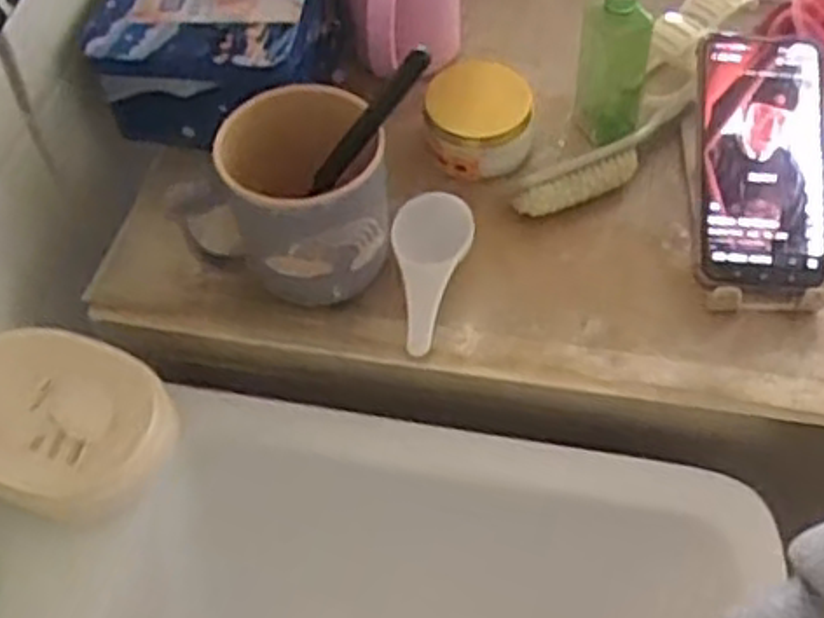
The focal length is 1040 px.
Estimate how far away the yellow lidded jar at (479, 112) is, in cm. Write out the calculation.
Edge pixels: (476, 57), (476, 181)
Physical span ≈ 7.9 cm
Span in pixels = 181 - 57 = 124 px
Distance = focal length × physical span / span in pixels = 1040 × 7.9 / 124 = 66.3 cm
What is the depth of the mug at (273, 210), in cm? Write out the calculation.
Edge pixels: (300, 84), (300, 306)
Physical span ≈ 12.5 cm
Span in pixels = 306 - 84 = 222 px
Distance = focal length × physical span / span in pixels = 1040 × 12.5 / 222 = 58.6 cm
